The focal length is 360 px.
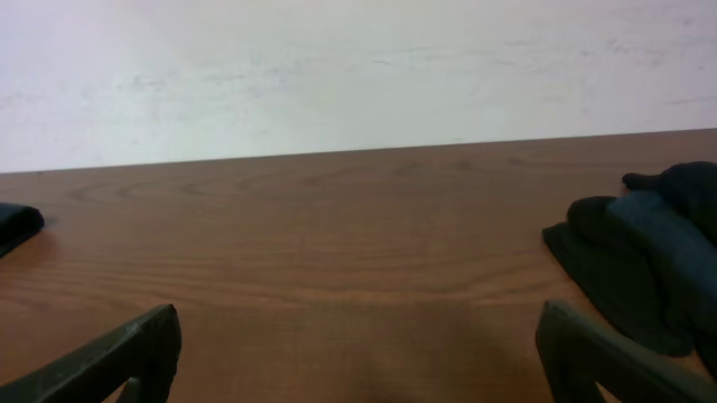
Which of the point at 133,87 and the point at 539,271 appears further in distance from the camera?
the point at 133,87

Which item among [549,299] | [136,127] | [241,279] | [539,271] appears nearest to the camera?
[549,299]

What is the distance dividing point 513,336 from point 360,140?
388mm

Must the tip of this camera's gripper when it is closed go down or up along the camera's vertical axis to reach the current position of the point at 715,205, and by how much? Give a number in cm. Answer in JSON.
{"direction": "up", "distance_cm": 3.0}

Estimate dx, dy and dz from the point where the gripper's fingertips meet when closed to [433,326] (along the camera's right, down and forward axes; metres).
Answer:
(0.063, 0.067, 0.197)

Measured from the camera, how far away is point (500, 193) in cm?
44.6

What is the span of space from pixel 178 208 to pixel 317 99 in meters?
0.26

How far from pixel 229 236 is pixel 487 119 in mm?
407

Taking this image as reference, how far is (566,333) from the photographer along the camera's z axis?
8.1cm

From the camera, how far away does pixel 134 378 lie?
0.08 metres

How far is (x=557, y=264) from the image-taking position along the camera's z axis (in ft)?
1.09

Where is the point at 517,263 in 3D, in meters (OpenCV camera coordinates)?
(0.152, 0.060, 0.341)

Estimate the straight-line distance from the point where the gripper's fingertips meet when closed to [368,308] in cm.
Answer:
22.8

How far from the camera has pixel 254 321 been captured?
31.5 centimetres

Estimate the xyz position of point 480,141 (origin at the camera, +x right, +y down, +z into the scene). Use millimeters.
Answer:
(196, -92, 570)

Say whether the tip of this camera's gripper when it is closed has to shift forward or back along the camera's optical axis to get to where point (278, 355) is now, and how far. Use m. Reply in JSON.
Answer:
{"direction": "forward", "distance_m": 0.188}

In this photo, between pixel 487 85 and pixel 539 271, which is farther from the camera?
pixel 487 85

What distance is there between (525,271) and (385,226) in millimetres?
150

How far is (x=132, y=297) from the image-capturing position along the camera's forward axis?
0.36 m

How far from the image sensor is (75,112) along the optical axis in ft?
2.00

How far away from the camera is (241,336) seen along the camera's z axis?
0.994ft

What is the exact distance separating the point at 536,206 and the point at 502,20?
25.7 centimetres

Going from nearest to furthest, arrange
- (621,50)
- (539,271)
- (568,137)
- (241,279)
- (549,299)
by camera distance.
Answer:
1. (549,299)
2. (539,271)
3. (241,279)
4. (621,50)
5. (568,137)

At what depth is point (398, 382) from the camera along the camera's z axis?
0.836 feet

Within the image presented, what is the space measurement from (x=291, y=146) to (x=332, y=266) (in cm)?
29.8

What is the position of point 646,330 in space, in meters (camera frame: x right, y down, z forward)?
(0.213, 0.095, 0.262)

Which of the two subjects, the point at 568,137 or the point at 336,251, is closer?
the point at 336,251
